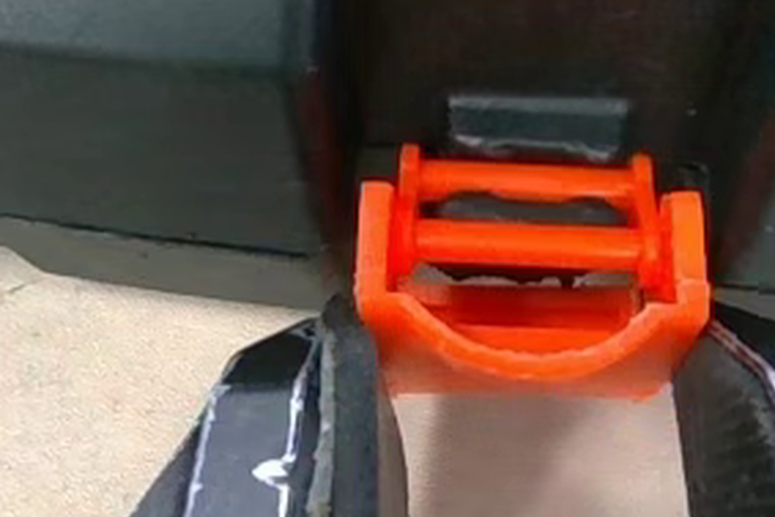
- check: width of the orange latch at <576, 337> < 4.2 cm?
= Yes.
